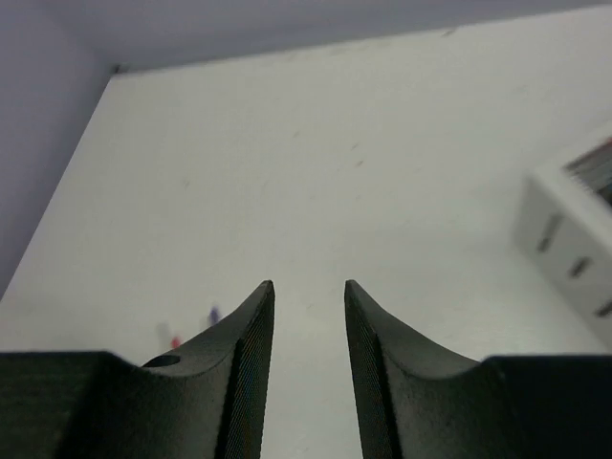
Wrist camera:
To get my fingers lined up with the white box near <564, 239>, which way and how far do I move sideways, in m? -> Right by 0.176 m
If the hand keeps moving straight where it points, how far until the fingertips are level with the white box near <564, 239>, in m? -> ~0.082 m
